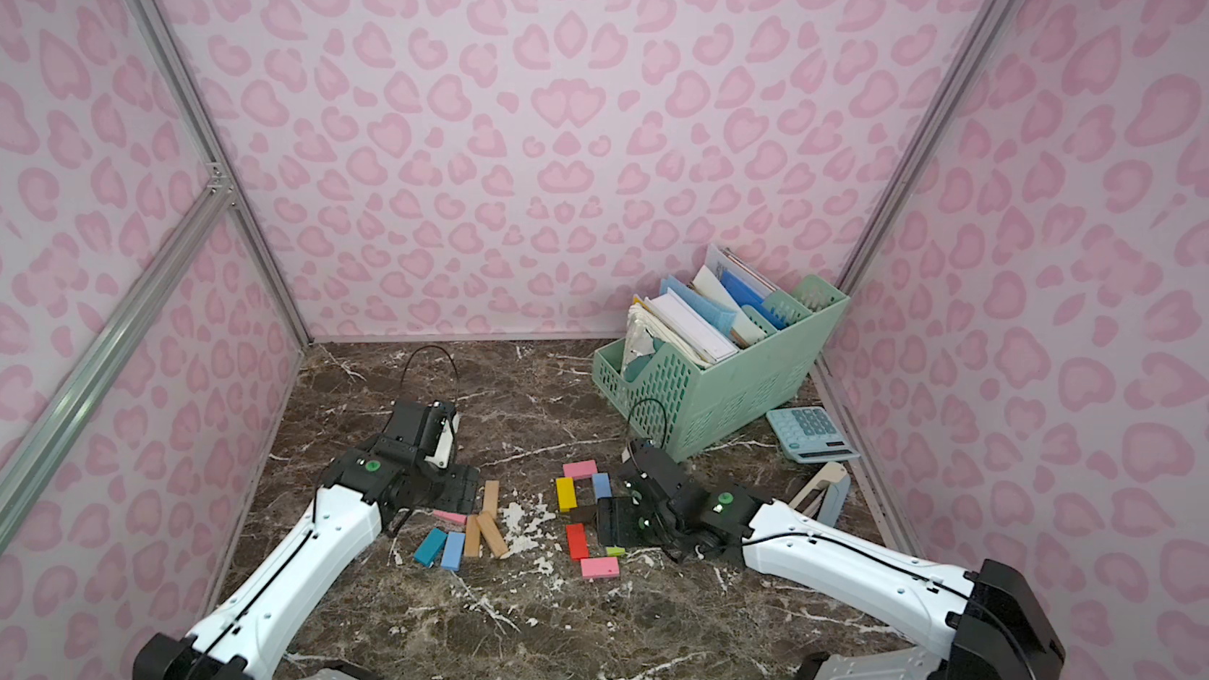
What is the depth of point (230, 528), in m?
0.997
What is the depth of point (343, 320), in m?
1.248
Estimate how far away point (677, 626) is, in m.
0.837
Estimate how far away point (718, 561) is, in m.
0.573
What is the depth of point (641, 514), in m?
0.709
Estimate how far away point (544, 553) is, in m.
0.914
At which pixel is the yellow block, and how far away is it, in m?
(567, 500), 0.966 m
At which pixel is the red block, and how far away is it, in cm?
(577, 535), 92.4 cm
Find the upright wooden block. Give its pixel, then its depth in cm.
(492, 485), 98.6 cm
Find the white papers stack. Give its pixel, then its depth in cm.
(654, 317), 89.7 cm
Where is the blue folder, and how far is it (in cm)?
(742, 291), 99.8 cm
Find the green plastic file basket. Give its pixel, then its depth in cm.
(691, 409), 87.6 cm
